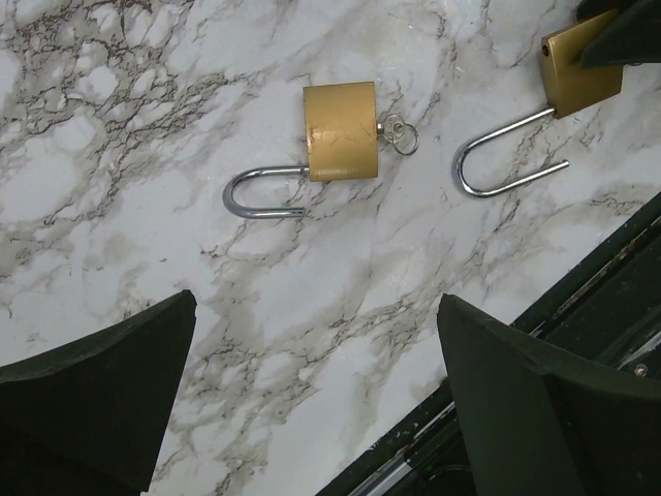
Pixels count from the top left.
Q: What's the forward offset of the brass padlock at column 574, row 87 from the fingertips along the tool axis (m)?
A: 0.180 metres
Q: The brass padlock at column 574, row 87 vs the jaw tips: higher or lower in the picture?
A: Higher
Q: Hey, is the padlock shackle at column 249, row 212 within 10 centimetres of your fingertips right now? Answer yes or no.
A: No
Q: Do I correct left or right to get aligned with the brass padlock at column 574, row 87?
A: Right
